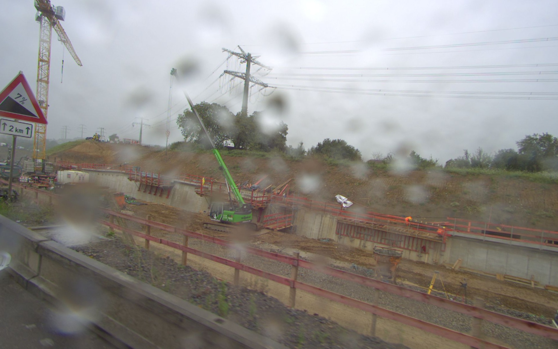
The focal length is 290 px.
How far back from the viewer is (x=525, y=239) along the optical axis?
24.1 meters

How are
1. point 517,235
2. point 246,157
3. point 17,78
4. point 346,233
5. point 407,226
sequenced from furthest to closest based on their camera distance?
point 246,157 → point 346,233 → point 407,226 → point 517,235 → point 17,78

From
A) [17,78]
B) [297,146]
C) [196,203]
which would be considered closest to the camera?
[17,78]

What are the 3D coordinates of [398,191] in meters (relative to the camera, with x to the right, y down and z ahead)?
(13.79, 1.06, 33.30)

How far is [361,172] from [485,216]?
1492 cm

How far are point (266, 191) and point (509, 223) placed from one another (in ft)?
87.3

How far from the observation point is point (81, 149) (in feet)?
24.0

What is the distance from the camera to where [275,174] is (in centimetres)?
4440

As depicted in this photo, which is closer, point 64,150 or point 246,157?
point 64,150

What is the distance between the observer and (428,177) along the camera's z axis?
34.2 meters

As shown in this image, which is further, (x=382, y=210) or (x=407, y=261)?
(x=382, y=210)

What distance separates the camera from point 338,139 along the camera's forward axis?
70773 mm

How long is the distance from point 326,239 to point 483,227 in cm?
1431

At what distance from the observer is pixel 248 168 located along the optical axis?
4884 cm

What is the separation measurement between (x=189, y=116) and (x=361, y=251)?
66548 mm

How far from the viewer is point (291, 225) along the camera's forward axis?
3232 cm

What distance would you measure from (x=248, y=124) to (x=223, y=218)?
163ft

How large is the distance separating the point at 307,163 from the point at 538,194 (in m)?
27.6

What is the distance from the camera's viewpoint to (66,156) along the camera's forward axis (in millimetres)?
7139

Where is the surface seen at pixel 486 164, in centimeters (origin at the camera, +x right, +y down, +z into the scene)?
(2775, -236, 3858)

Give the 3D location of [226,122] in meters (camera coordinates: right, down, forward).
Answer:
(-13.96, -15.11, 74.70)

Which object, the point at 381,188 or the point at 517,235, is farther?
the point at 381,188

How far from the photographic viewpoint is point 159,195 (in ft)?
164
